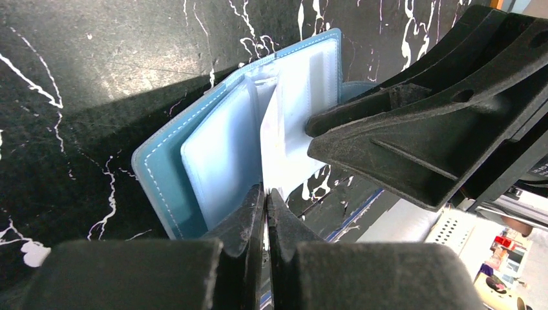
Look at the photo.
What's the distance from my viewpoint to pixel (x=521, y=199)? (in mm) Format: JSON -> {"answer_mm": 602}
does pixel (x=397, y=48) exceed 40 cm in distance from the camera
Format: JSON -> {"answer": false}
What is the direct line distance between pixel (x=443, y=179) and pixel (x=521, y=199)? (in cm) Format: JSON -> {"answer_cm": 64.5}
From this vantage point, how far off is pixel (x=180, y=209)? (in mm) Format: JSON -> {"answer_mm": 108}
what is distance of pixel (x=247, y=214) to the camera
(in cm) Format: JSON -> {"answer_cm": 10.1}
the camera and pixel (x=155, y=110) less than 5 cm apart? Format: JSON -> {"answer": false}
